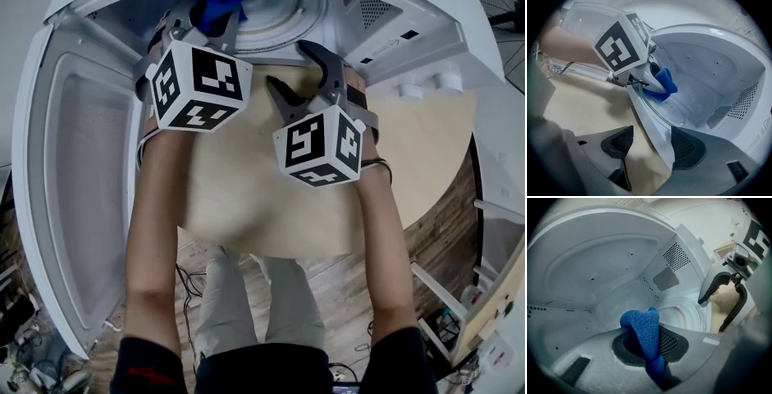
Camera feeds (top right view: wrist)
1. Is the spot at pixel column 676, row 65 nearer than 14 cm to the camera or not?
No.
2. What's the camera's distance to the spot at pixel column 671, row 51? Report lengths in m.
0.200 m.
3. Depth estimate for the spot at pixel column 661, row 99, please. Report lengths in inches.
7.7 in.
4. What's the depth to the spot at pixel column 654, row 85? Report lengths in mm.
134 mm.
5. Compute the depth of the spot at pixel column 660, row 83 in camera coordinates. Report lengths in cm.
14.3 cm.
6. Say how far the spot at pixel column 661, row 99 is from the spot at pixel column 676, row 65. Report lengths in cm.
23.8 cm.
